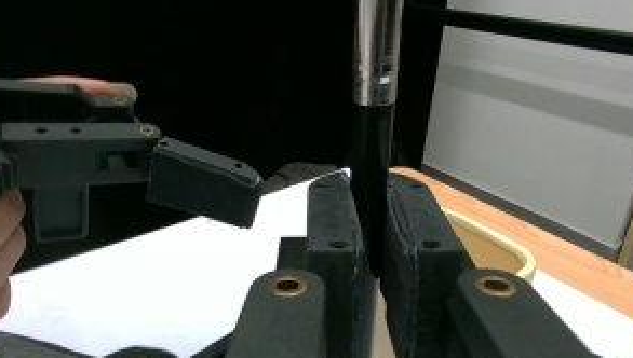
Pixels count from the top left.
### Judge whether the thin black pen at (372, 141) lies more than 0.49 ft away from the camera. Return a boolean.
False

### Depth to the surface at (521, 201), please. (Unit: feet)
~5.0 ft

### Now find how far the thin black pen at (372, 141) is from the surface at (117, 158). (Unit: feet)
~0.4 ft

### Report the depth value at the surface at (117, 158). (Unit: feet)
~0.5 ft

